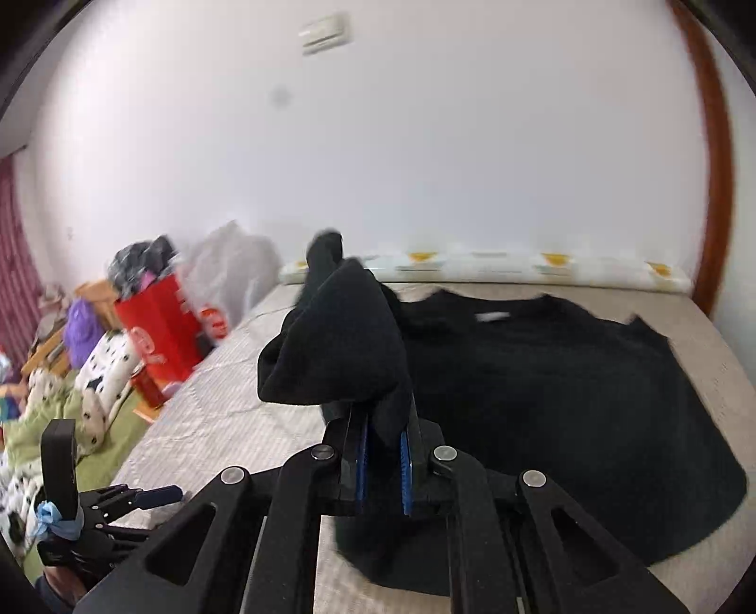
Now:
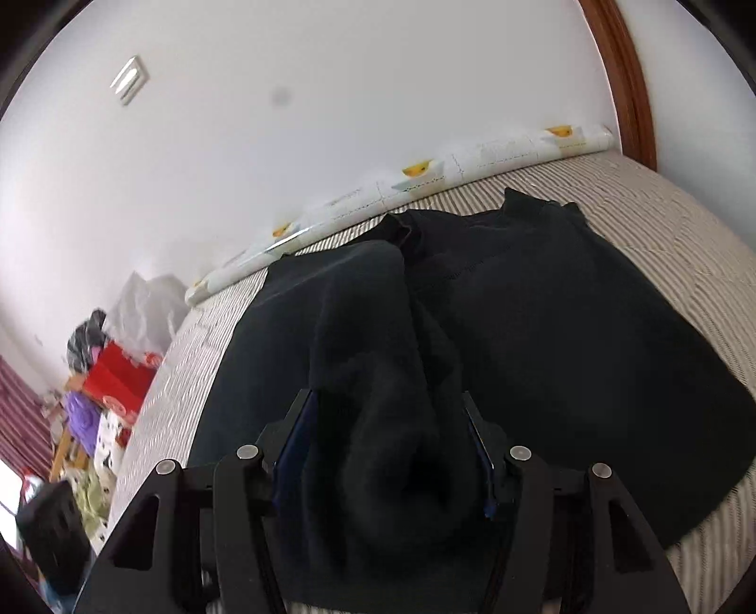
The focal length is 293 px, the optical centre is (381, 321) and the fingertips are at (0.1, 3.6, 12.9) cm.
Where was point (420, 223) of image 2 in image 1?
[572, 314]
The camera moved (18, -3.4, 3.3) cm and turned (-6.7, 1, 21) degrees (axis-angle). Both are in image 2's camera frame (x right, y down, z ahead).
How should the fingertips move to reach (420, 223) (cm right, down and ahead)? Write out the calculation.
In image 1: (572, 314)
Lens distortion: too large to triangulate
Estimated depth: about 28.8 cm
Right of the camera: about 4.0 cm
Down from the camera: about -10.1 cm
From the fingertips = (right, down, depth) - fingertips = (4.0, -10.1, 28.8) - (0.1, 3.6, 12.9) = (3.9, -13.7, 15.9) cm
Would the fingertips close on that exact spot? no
